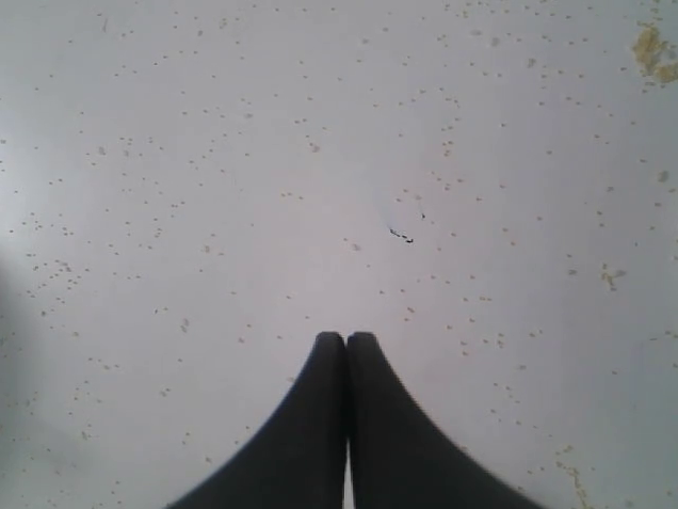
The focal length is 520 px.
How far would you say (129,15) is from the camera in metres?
0.363

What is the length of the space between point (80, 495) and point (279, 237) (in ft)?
0.712

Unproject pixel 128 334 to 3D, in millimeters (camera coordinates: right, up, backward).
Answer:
(-138, -52, -348)

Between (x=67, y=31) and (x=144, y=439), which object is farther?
(x=67, y=31)

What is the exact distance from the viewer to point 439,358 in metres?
0.285

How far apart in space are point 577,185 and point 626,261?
44 mm

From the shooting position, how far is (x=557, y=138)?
0.273m

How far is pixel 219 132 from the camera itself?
1.101 feet

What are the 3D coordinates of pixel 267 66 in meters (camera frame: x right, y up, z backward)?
(-0.045, 0.119, -0.328)

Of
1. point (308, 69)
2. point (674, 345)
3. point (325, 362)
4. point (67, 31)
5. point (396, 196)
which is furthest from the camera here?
point (67, 31)

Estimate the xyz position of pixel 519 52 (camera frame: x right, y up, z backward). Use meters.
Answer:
(0.097, 0.109, -0.281)

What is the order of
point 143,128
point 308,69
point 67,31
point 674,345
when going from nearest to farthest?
point 674,345 < point 308,69 < point 143,128 < point 67,31

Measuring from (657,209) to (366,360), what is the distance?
8.64 inches

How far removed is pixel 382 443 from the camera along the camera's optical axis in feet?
0.247

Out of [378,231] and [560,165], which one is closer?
[560,165]

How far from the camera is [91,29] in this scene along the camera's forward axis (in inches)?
14.69

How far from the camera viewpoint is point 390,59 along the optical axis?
303 millimetres

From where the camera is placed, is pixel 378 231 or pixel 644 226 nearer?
pixel 644 226

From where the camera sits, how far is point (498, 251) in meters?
0.279

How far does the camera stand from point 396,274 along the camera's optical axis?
11.61 inches

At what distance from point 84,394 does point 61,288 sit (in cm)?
7.4

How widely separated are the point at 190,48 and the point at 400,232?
0.190 meters

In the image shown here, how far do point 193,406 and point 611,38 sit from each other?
31.3 cm
